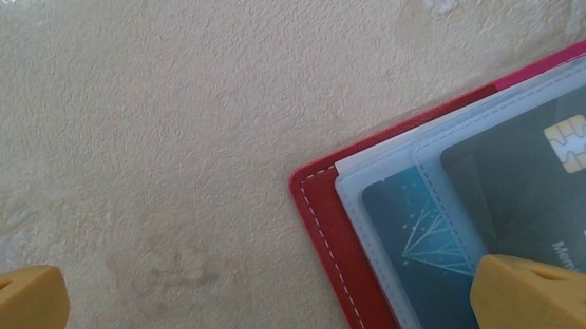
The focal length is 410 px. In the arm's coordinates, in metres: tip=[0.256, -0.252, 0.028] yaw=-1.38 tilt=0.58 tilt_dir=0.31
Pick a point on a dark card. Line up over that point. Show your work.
Dark card: at (530, 184)
Spot straight below the gripper: (269, 265)
Offset right in the image ≈ 0.059 m
Offset up in the image ≈ 0.021 m
Image right, in the arm's axes = (cos(yaw), sin(yaw)) = (cos(-1.38), sin(-1.38)) = (0.190, -0.982)
Image up, in the arm's axes = (-sin(yaw), cos(yaw)) = (0.982, 0.190)
Move = offset right * image right + offset up * image up = 0.059 * (0.190, -0.982) + 0.021 * (0.982, 0.190) = (0.032, -0.054) m
Goal = tip + move = (0.256, -0.252) + (0.032, -0.054) = (0.288, -0.306) m
Length of the move = sqrt(0.032^2 + (-0.054)^2) = 0.063 m
Lined up already (within 0.02 m)? 0.063 >= 0.02, so no
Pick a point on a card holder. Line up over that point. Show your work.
Card holder: at (335, 269)
Spot straight below the gripper: (269, 265)
Offset right in the image ≈ 0.017 m
Offset up in the image ≈ 0.000 m
Image right, in the arm's axes = (cos(yaw), sin(yaw)) = (cos(-1.38), sin(-1.38)) = (0.190, -0.982)
Image up, in the arm's axes = (-sin(yaw), cos(yaw)) = (0.982, 0.190)
Move = offset right * image right + offset up * image up = 0.017 * (0.190, -0.982) + 0.000 * (0.982, 0.190) = (0.003, -0.017) m
Goal = tip + move = (0.256, -0.252) + (0.003, -0.017) = (0.259, -0.269) m
Length of the move = sqrt(0.003^2 + (-0.017)^2) = 0.017 m
Lined up already (within 0.02 m)? 0.017 < 0.02, so yes
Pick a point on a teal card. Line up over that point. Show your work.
Teal card: at (419, 247)
Spot straight below the gripper: (269, 265)
Offset right in the image ≈ 0.036 m
Offset up in the image ≈ 0.006 m
Image right, in the arm's axes = (cos(yaw), sin(yaw)) = (cos(-1.38), sin(-1.38)) = (0.190, -0.982)
Image up, in the arm's axes = (-sin(yaw), cos(yaw)) = (0.982, 0.190)
Move = offset right * image right + offset up * image up = 0.036 * (0.190, -0.982) + 0.006 * (0.982, 0.190) = (0.013, -0.034) m
Goal = tip + move = (0.256, -0.252) + (0.013, -0.034) = (0.269, -0.286) m
Length of the move = sqrt(0.013^2 + (-0.034)^2) = 0.036 m
Lined up already (within 0.02 m)? 0.036 >= 0.02, so no
